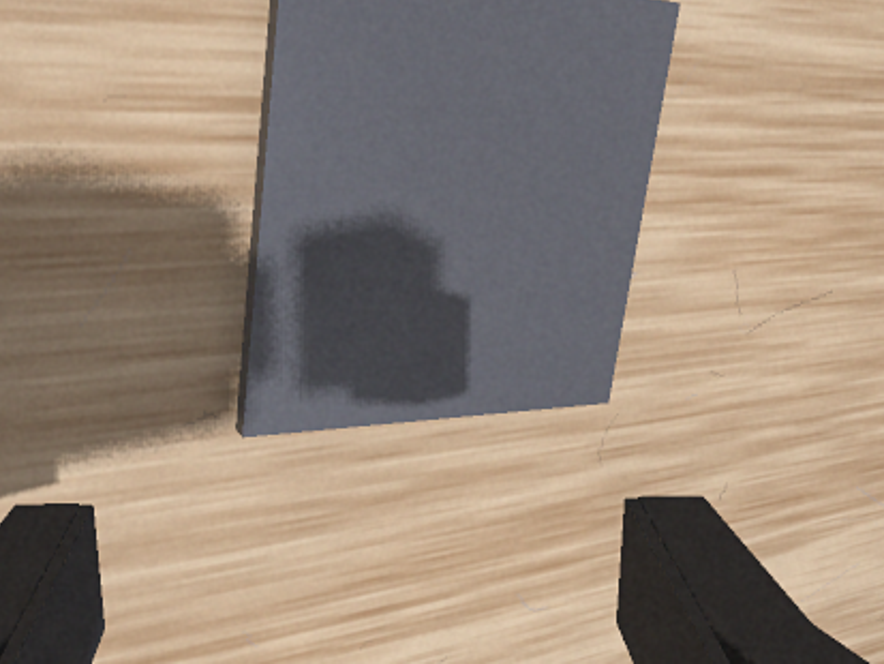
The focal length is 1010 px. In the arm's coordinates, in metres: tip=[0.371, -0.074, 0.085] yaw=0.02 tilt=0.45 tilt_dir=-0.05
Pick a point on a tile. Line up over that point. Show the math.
Tile: pixel (444, 193)
Going straight down, the gripper lands at: (228, 409)
Offset right in the picture ~ 0.039 m
Offset up in the picture ~ 0.033 m
Picture right, in the arm's axes = (cos(yaw), sin(yaw)) = (cos(0.02), sin(0.02)) = (1.000, 0.020)
Picture up, in the arm's axes = (-sin(yaw), cos(yaw)) = (-0.020, 1.000)
Move = offset right * picture right + offset up * picture up = 0.039 * (1.000, 0.020) + 0.033 * (-0.020, 1.000) = (0.038, 0.034) m
Goal = tip + move = (0.371, -0.074) + (0.038, 0.034) = (0.409, -0.040) m
Length of the move = sqrt(0.038**2 + 0.034**2) = 0.051 m
Lined up before moving (within 0.02 m)? 0.051 >= 0.02, so no
